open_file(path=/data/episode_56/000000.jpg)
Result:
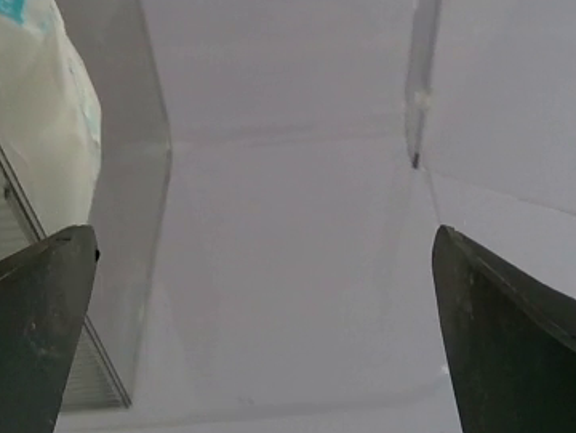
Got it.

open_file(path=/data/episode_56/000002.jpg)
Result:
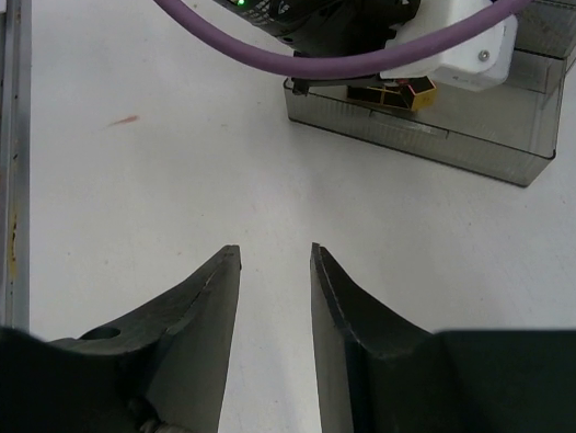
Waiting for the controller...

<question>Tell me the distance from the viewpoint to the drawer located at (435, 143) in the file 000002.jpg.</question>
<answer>37.9 centimetres</answer>
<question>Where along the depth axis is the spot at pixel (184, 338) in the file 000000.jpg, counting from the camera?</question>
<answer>33.5 centimetres</answer>
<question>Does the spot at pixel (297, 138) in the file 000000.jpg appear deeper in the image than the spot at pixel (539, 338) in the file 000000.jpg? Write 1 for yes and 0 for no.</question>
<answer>1</answer>
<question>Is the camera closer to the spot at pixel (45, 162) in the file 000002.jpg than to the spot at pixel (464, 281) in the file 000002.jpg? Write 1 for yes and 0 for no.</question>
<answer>0</answer>
